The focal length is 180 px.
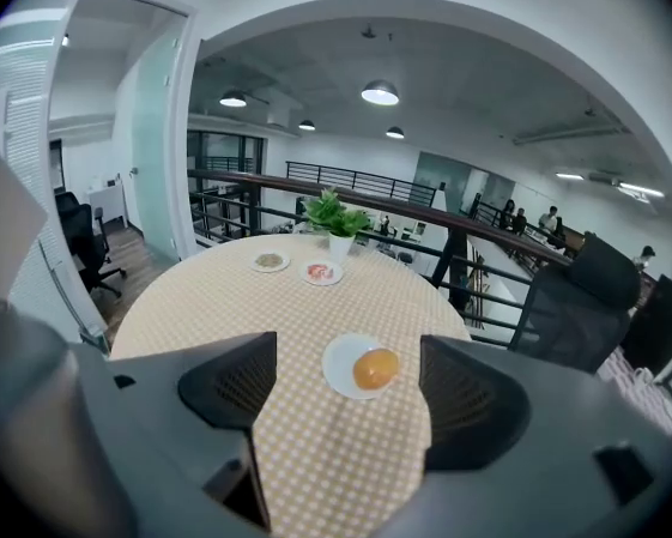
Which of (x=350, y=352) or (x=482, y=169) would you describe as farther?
(x=482, y=169)

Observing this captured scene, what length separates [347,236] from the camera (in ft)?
2.273

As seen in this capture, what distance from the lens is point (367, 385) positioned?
1.009ft

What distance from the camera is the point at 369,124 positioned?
4856 millimetres

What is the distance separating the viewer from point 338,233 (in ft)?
2.251

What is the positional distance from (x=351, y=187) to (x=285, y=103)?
394.4cm

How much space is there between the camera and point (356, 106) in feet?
14.791

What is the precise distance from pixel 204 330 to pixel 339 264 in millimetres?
492

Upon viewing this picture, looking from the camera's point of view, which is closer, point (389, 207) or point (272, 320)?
point (272, 320)

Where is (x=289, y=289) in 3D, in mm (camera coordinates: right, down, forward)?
(-141, 63, 535)

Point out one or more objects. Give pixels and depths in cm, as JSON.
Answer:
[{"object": "small white plate", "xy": [336, 370], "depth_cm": 34.2}]

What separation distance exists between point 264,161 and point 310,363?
7287 mm

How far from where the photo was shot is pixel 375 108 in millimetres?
4378

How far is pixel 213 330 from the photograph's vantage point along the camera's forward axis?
14.65 inches

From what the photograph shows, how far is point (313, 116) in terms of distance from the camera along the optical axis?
5.235m

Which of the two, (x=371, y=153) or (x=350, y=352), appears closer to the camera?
(x=350, y=352)

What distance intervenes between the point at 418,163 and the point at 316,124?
406.7cm

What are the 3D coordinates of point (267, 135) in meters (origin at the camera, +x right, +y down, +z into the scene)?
(-2.498, -4.662, 5.156)
